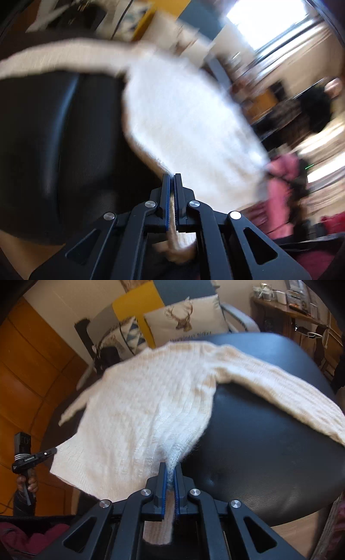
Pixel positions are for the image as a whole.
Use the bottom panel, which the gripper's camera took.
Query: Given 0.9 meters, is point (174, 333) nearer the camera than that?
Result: Yep
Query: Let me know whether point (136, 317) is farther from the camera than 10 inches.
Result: Yep
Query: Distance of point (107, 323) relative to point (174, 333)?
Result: Approx. 561 millimeters
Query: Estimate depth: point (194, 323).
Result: Approx. 590 millimeters
